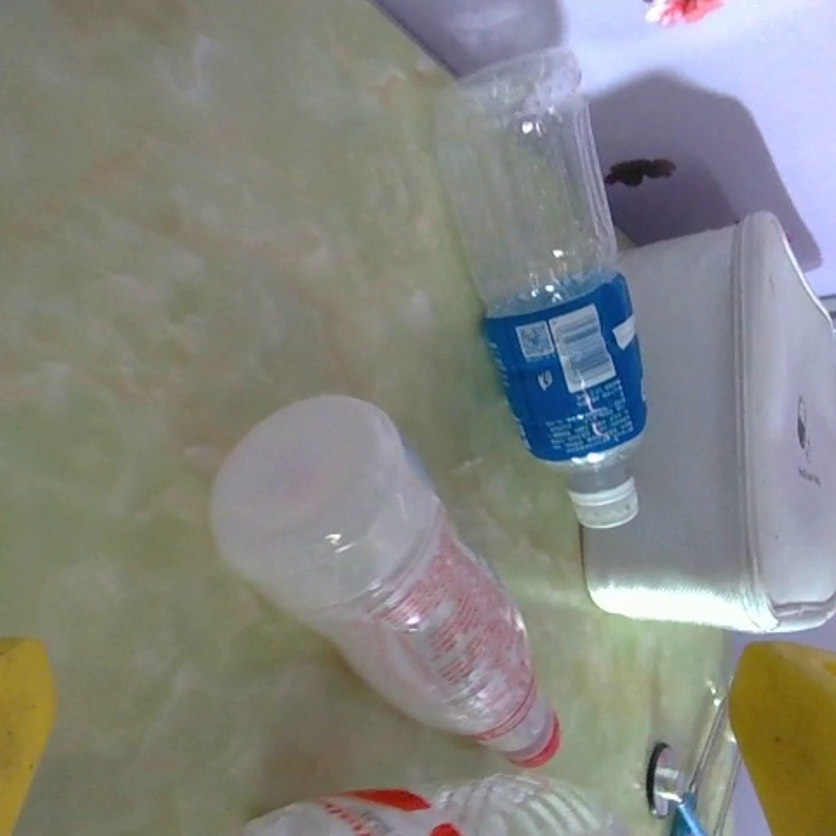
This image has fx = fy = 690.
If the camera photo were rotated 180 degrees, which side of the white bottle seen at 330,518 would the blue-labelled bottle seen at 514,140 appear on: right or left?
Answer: left
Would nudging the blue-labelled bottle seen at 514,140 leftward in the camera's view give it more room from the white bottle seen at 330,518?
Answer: no
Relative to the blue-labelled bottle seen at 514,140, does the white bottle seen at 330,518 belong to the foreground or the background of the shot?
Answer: the foreground
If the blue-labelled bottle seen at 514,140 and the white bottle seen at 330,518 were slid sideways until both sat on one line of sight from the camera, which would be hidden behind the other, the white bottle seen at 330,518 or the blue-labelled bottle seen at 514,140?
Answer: the blue-labelled bottle
